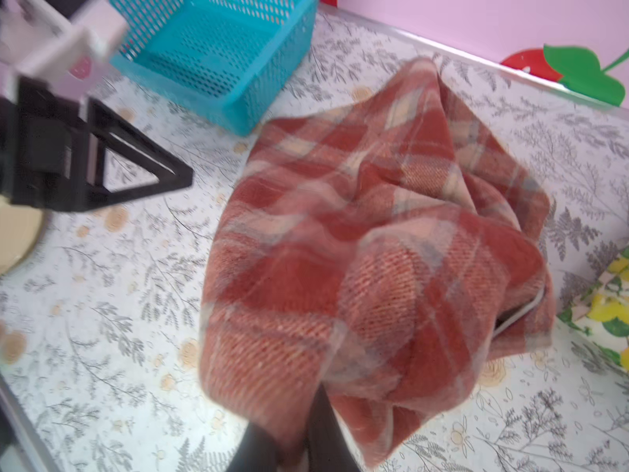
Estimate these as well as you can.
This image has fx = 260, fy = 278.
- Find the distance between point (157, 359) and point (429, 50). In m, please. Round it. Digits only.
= 0.56
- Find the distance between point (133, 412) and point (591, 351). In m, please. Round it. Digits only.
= 0.49
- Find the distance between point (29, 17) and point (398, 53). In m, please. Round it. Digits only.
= 0.43
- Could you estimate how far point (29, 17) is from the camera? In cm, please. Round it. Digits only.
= 15
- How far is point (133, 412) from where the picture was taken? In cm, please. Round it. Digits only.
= 29
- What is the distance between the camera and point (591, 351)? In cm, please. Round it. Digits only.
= 29
